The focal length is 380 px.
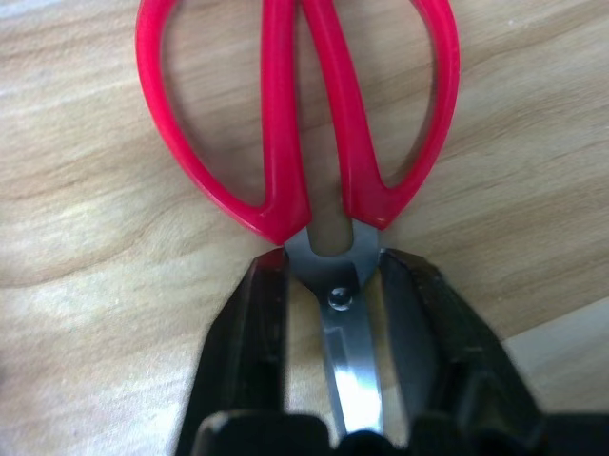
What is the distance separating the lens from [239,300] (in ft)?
0.287

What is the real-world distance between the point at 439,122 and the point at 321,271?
0.181ft

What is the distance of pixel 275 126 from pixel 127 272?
0.194 ft

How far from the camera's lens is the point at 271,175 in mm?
111

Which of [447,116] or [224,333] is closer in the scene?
[224,333]

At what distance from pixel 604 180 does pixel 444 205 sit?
5.4 centimetres

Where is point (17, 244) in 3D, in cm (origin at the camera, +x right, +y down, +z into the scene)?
(-8.1, 0.4, 10.5)

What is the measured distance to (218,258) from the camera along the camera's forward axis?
0.108 m

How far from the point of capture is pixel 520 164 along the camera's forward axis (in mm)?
115

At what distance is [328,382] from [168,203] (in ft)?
0.232

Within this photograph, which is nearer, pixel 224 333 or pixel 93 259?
pixel 224 333

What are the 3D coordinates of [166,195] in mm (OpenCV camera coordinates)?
(-39, -10, 107)

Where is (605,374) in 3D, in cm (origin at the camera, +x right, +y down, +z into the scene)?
(9.6, 4.6, 11.8)

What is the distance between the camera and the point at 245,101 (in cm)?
10.8

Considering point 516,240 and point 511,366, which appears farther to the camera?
point 516,240

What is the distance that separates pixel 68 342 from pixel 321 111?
3.86 inches

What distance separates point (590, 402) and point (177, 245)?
138 millimetres

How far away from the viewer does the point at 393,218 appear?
110 mm

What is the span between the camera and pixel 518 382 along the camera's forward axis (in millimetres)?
69

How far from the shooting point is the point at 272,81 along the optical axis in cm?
10.1

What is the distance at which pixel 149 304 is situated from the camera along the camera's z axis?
0.353ft
